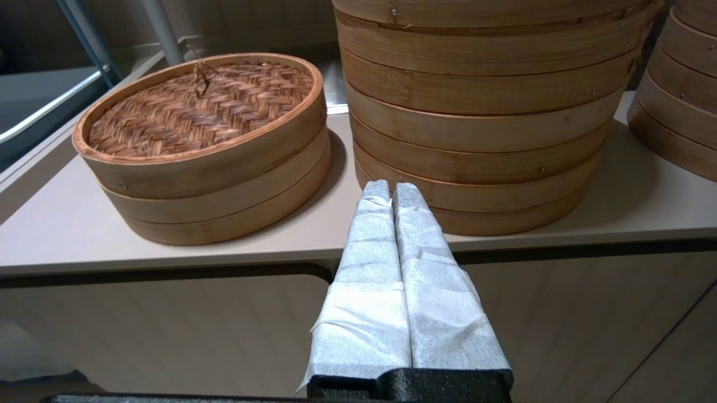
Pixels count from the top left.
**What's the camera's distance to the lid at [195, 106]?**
396 millimeters

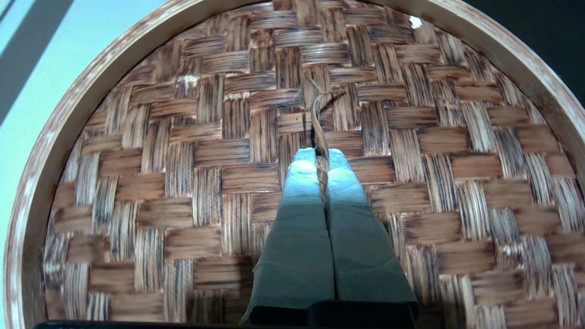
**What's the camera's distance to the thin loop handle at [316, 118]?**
144 millimeters

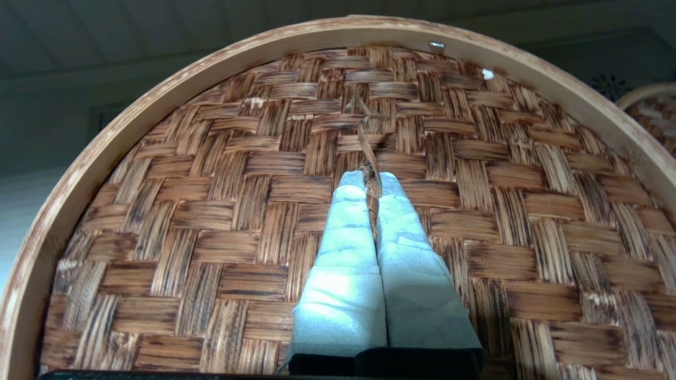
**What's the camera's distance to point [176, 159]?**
159 millimeters

